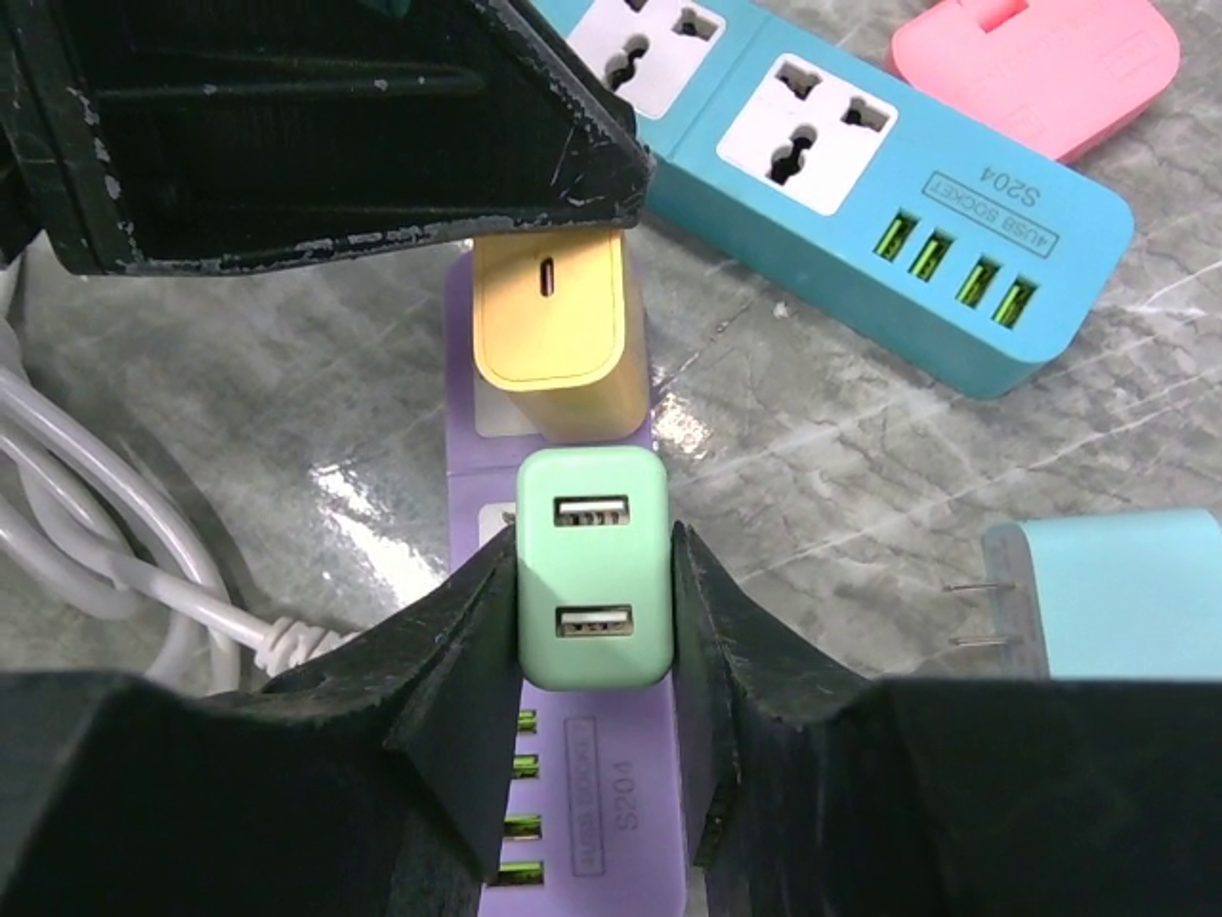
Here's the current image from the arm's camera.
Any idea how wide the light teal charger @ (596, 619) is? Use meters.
0.027 m

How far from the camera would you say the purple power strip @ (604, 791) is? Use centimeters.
16.2 cm

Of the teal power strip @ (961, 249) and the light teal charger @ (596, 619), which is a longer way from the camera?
The teal power strip

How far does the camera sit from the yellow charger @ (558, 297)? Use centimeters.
13.5 cm

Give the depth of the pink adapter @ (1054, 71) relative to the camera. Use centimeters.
19.6 cm

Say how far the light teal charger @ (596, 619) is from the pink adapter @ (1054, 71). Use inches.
7.4 in

